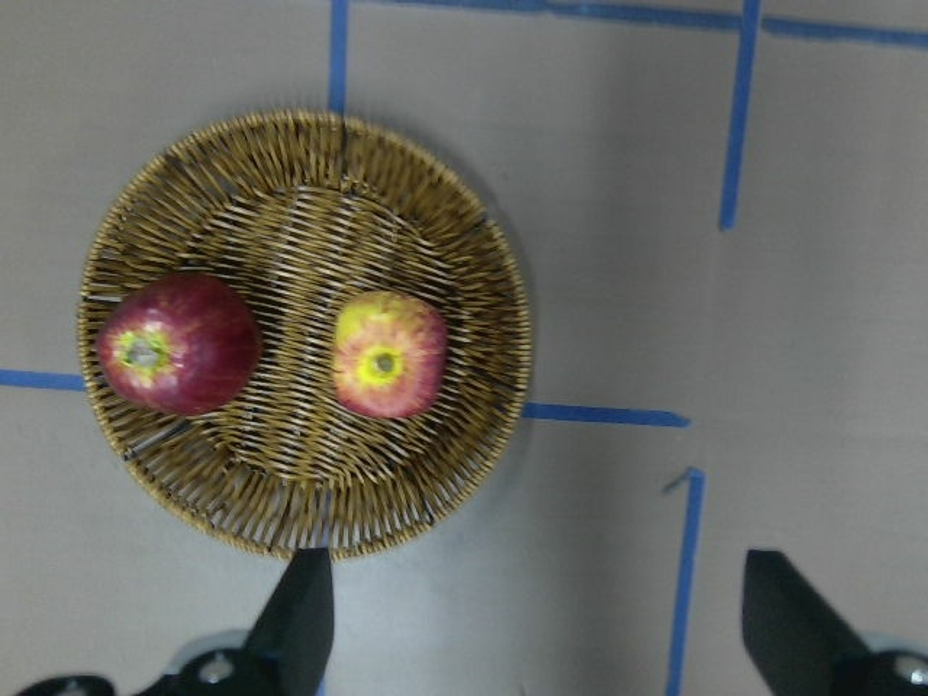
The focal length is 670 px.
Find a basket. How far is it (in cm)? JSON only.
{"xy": [311, 209], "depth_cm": 39.7}
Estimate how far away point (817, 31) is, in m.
0.398
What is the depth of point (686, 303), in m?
0.418
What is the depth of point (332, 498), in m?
0.414
